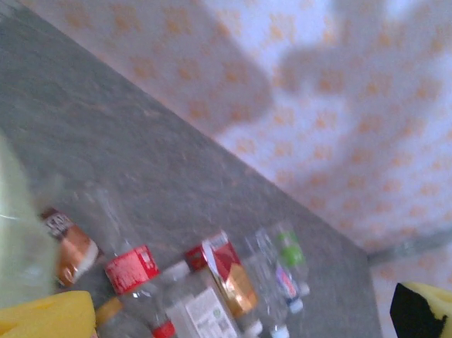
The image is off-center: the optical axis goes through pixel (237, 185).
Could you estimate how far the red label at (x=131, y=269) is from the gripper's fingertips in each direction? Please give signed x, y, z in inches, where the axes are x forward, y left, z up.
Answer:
[11.7, 5.4, -2.9]
